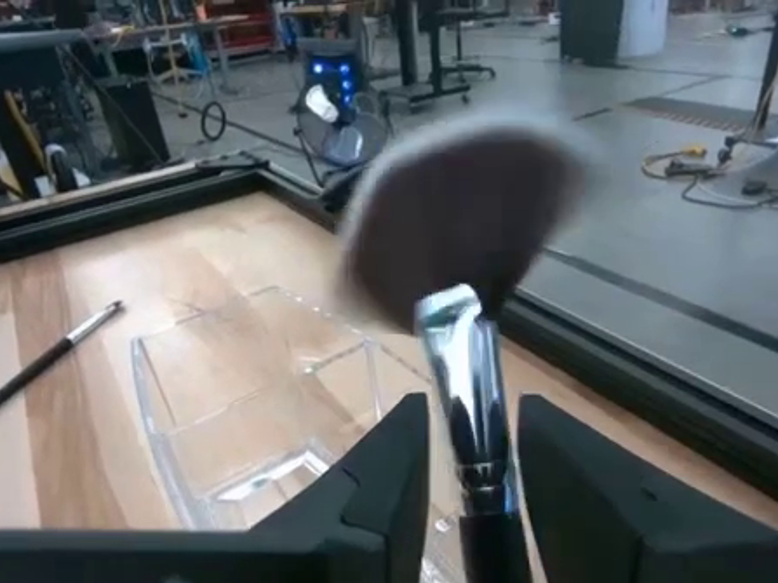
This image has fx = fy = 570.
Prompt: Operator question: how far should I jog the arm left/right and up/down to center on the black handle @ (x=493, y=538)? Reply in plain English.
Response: Translate 0.1 in to the right and 0.5 in down.

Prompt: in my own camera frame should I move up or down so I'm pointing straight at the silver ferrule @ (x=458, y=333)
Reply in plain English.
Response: Looks like up.

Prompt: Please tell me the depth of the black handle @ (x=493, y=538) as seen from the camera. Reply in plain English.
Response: Close to 3.7 in.

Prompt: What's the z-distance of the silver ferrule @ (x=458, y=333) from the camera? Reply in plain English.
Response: It's roughly 4.0 in from the lens.

